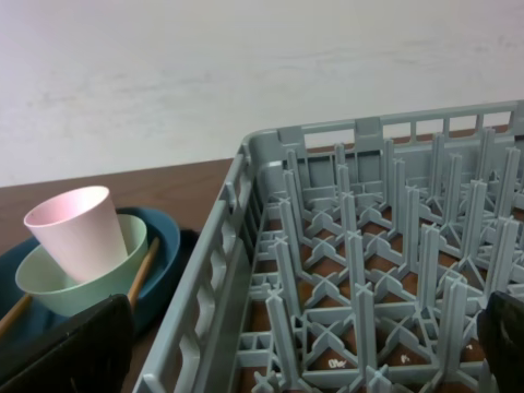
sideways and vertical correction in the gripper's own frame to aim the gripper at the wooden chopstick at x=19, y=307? It's 24.7 centimeters to the left and 14.5 centimeters down.
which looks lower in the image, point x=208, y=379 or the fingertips Point x=208, y=379 is lower in the image.
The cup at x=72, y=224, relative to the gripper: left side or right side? I'm going with left.
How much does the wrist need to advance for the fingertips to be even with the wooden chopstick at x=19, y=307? Still 16.4 centimeters.
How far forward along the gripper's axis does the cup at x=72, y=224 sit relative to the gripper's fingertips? Roughly 20.0 centimeters ahead of the tips.
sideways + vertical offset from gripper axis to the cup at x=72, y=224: Aligning the claw with the cup at x=72, y=224 in the tool frame takes 20.5 centimeters to the left and 8.2 centimeters down.
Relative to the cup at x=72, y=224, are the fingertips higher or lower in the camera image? In the camera image, the fingertips appear lower than the cup at x=72, y=224.
